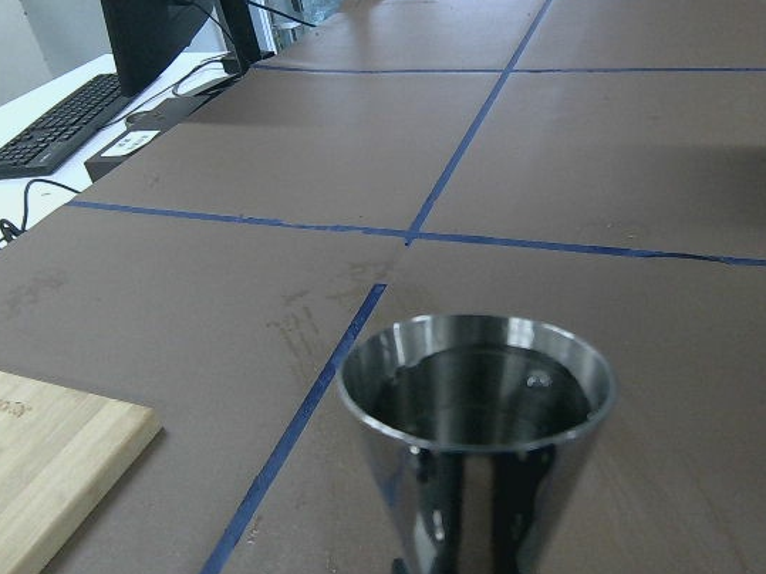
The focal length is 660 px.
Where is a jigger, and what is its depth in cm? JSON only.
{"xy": [481, 409], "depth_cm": 13.7}
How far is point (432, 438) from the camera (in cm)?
13.3
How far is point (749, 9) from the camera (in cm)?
97.2
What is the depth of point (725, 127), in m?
0.671
